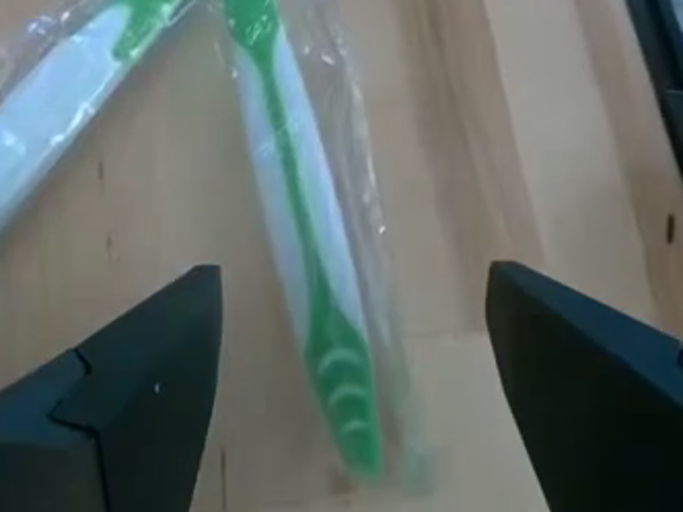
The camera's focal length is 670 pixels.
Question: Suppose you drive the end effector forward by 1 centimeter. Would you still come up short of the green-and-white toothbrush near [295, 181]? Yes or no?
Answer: yes

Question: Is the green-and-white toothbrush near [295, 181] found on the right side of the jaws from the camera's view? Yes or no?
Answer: no

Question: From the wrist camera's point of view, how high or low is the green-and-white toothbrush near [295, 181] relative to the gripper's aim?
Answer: up 0.9 centimeters

